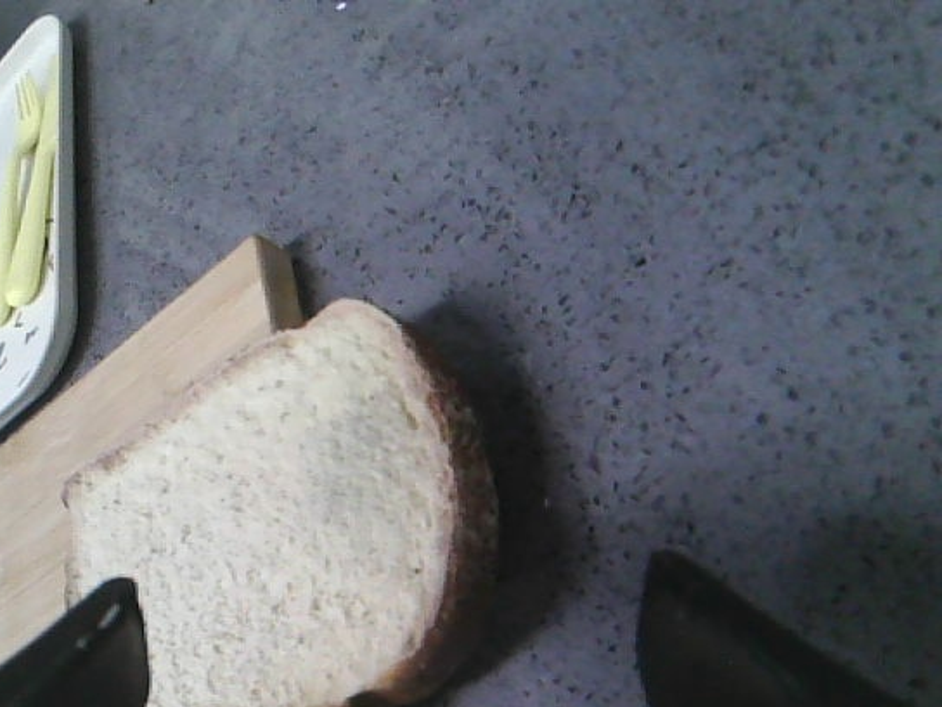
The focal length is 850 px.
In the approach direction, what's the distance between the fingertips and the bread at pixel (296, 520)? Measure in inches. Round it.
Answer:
3 in.
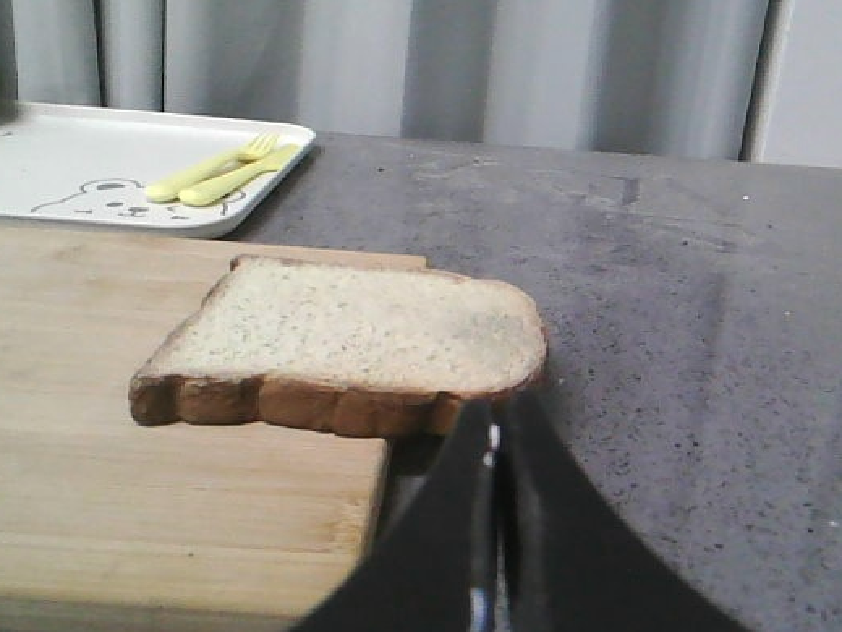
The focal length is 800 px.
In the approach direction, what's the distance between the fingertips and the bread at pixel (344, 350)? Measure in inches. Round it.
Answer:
6 in.
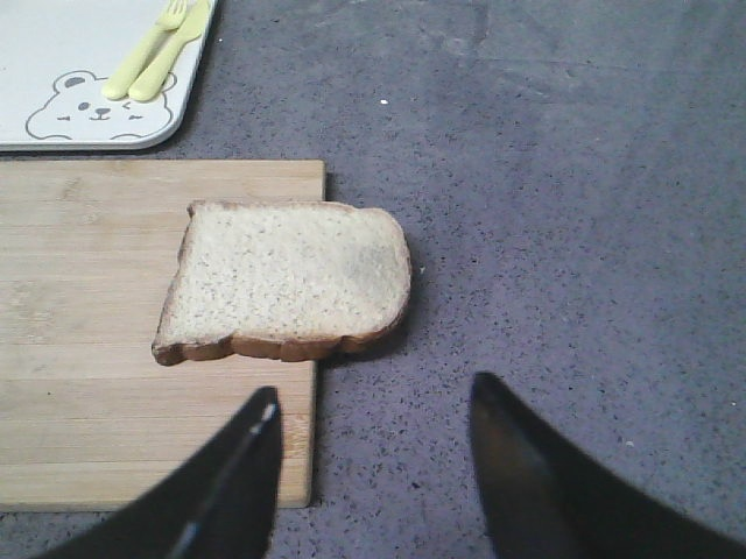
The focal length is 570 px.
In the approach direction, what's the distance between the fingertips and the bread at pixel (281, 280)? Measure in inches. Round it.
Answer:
8 in.
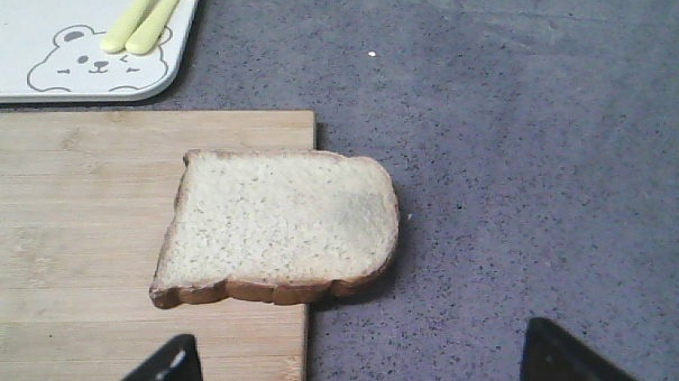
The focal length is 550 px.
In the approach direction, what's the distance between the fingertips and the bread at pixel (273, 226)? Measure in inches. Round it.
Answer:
8 in.
